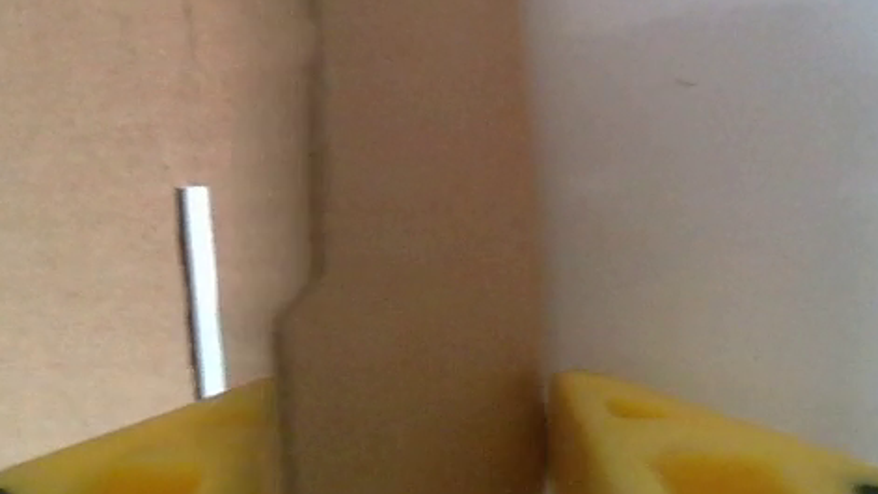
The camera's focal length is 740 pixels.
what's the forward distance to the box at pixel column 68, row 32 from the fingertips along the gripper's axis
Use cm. 5.4
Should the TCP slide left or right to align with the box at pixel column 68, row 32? left
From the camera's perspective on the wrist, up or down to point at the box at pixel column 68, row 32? up
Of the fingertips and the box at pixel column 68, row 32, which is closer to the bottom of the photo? the fingertips
